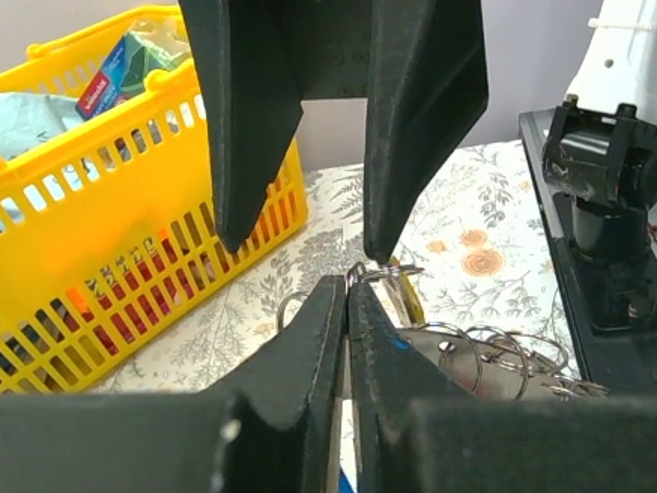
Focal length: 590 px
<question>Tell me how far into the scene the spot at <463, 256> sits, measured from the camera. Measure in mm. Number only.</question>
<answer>582</answer>
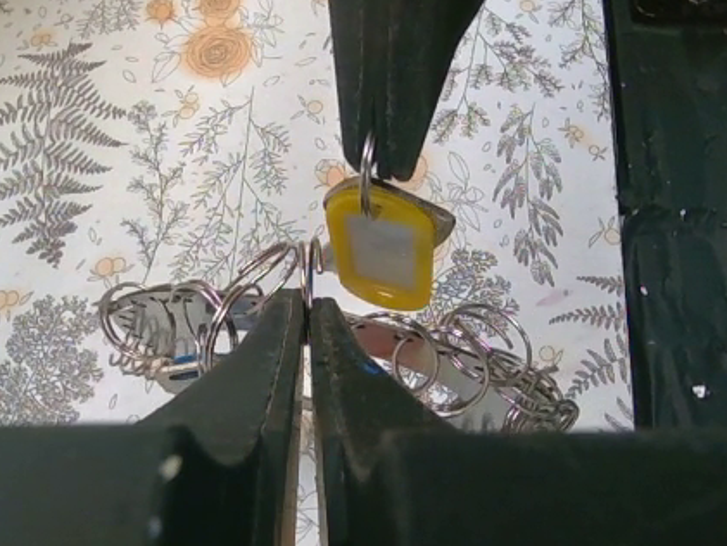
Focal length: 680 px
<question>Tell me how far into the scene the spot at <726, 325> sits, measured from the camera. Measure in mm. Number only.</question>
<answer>339</answer>
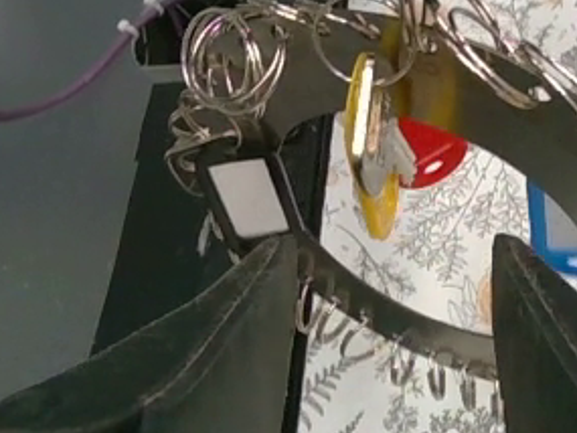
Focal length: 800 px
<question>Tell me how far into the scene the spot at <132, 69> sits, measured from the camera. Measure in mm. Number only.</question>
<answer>586</answer>
